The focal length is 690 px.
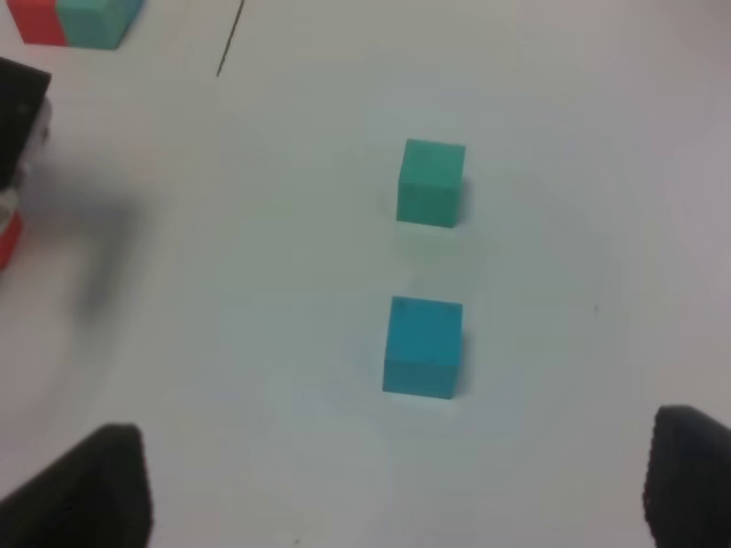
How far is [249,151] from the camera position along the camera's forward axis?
534 mm

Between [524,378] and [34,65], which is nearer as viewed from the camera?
[524,378]

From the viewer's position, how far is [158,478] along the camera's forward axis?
0.37 meters

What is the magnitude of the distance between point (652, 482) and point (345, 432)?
28.6cm

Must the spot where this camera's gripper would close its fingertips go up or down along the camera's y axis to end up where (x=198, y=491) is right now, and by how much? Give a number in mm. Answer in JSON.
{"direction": "down", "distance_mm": 84}

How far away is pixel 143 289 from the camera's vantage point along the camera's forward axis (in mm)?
449

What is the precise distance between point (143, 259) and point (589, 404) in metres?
0.30

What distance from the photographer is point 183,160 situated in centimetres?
52.4

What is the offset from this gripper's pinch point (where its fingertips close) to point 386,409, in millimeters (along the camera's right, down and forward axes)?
(8, 48, 282)

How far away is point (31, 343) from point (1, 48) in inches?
12.46

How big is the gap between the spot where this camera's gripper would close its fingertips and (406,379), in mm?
278

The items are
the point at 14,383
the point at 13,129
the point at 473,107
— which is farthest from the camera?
the point at 473,107

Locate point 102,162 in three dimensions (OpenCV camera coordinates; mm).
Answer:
(-197, -83, 519)

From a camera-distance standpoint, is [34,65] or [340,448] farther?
[34,65]

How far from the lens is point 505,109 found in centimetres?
57.6

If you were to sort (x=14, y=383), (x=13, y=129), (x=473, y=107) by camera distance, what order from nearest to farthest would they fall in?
(x=13, y=129) < (x=14, y=383) < (x=473, y=107)

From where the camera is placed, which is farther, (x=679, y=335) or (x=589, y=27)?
(x=589, y=27)

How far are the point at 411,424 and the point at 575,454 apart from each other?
92 millimetres

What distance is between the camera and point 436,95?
0.58 m

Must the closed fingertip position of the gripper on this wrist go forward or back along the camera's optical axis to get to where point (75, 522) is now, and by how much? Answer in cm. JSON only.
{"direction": "back", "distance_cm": 2.7}

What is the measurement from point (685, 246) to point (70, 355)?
0.41 metres

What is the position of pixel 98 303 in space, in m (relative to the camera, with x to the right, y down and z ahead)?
(-0.169, 0.018, 0.441)

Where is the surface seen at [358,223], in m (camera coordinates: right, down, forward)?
(-0.007, -0.037, 0.492)

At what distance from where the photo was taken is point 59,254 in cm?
46.5

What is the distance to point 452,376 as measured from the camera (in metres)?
0.39

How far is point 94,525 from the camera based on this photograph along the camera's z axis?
0.10 m

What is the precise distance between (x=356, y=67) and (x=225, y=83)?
4.45 inches
